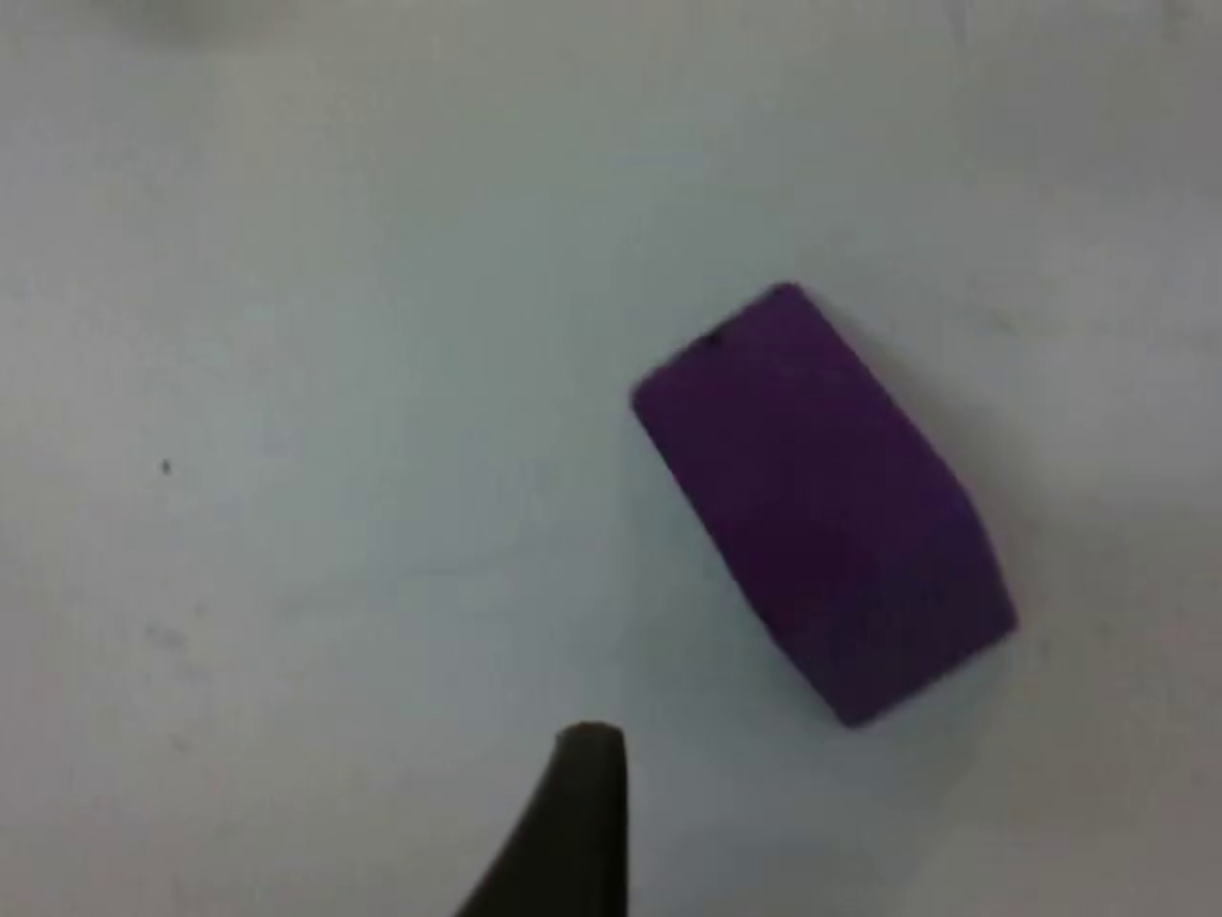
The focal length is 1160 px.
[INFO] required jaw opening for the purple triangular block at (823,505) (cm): 2.9
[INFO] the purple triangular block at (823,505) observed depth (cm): 14.5
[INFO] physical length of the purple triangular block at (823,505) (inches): 2.3
